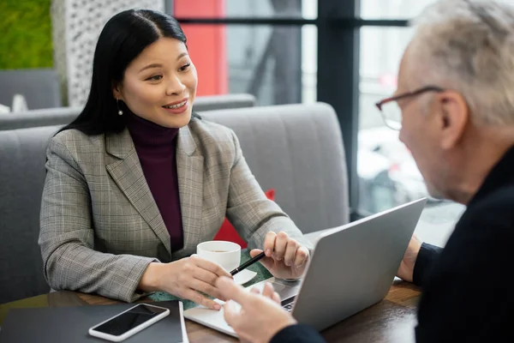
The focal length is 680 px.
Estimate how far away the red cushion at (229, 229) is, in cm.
202.5
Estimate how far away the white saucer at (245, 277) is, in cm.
139.7
